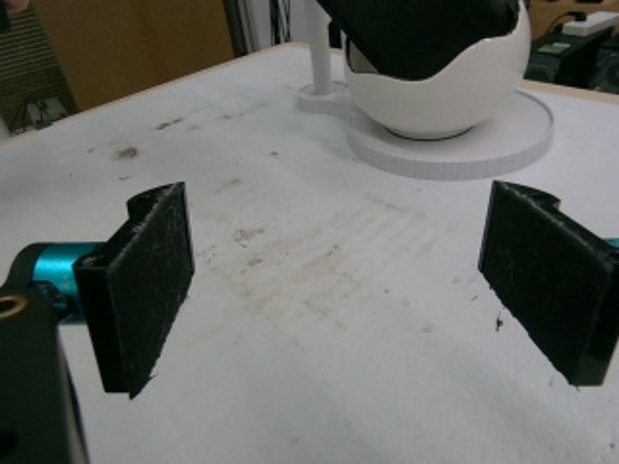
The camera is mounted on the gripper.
Relative to the camera, the spot at pixel column 175, row 231 sits at a depth of 10.2 cm.
Looking through the camera, the spot at pixel column 596, row 331 is about 7.5 cm away.
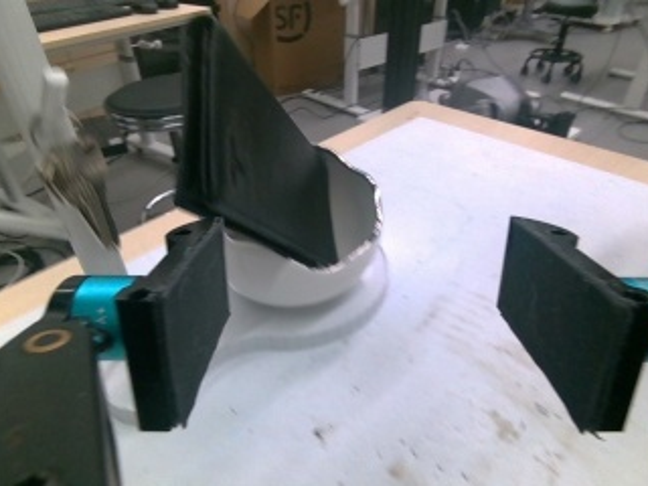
Relative to the camera, the spot at pixel column 185, row 181 sits at a depth of 18.7 cm.
Looking through the camera, the spot at pixel column 43, row 130 is about 17.7 cm away.
